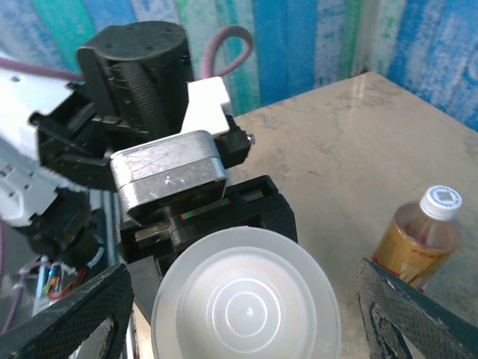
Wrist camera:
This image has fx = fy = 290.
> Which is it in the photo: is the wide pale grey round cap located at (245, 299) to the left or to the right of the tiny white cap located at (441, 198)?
left
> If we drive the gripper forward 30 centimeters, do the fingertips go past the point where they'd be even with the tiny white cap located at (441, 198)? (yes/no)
yes
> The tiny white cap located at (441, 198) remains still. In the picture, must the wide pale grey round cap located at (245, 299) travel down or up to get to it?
up
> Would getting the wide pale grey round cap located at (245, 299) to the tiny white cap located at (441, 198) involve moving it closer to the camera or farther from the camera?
farther
